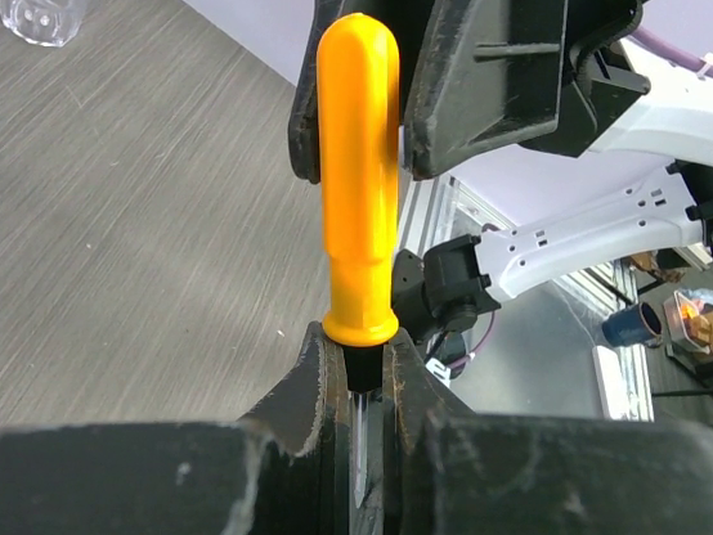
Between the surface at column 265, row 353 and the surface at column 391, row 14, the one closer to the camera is the surface at column 391, row 14.
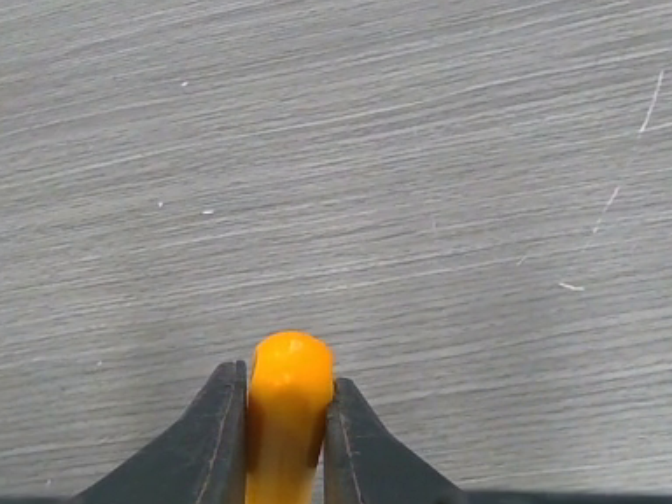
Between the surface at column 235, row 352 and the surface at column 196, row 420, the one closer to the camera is the surface at column 196, row 420.
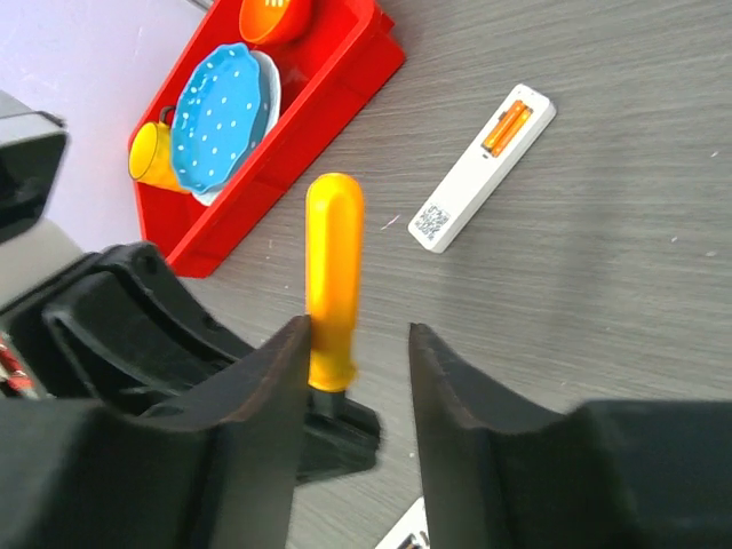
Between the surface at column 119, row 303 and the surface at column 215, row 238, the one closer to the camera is the surface at column 119, row 303.
